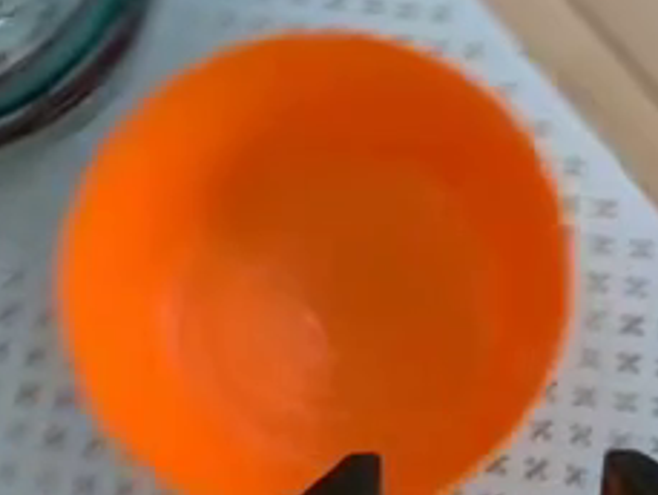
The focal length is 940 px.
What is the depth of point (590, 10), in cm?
44.3
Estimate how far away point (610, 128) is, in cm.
42.9
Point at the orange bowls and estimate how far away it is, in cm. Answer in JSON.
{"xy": [311, 283], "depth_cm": 25.2}
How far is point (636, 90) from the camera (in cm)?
43.3
